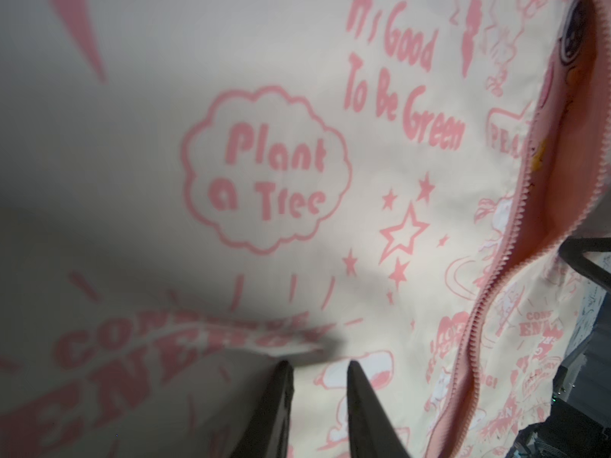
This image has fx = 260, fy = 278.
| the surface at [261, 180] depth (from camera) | 0.069 m |
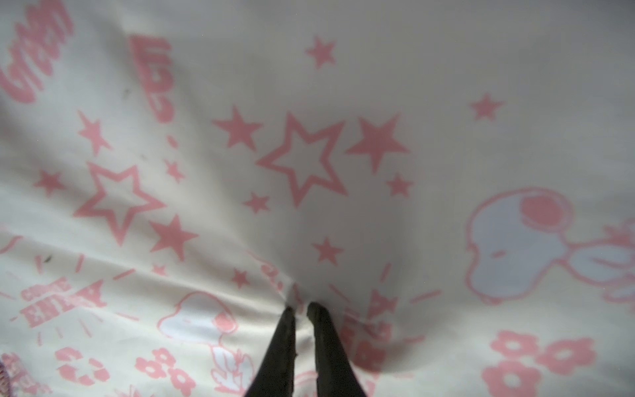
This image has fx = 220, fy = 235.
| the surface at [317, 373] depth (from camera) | 0.078 m |
